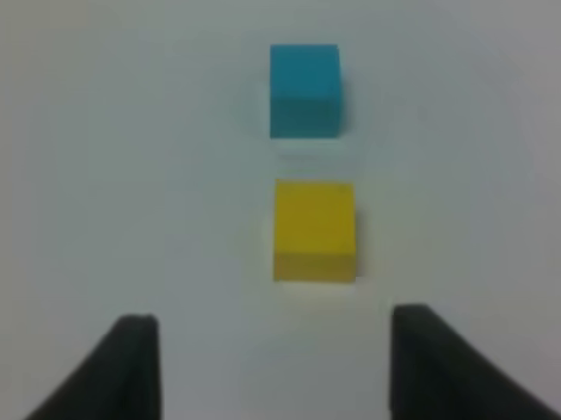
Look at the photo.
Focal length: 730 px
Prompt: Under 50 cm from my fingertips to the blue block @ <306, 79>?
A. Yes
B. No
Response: A. Yes

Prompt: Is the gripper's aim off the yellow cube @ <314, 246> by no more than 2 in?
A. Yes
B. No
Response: B. No

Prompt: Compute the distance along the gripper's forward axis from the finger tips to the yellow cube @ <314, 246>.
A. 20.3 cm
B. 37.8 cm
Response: A. 20.3 cm

